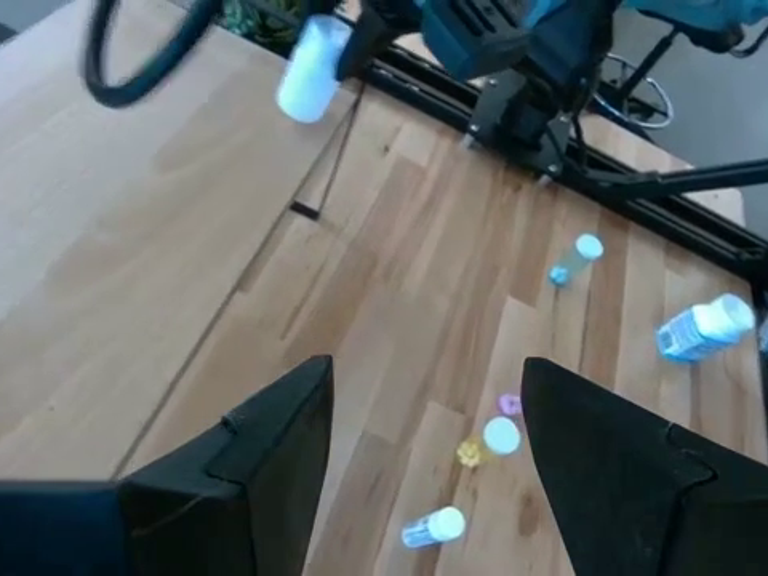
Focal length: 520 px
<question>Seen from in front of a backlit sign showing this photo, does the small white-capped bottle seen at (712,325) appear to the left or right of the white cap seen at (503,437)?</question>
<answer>Right</answer>
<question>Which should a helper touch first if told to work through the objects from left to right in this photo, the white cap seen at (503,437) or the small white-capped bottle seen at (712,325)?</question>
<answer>The white cap</answer>
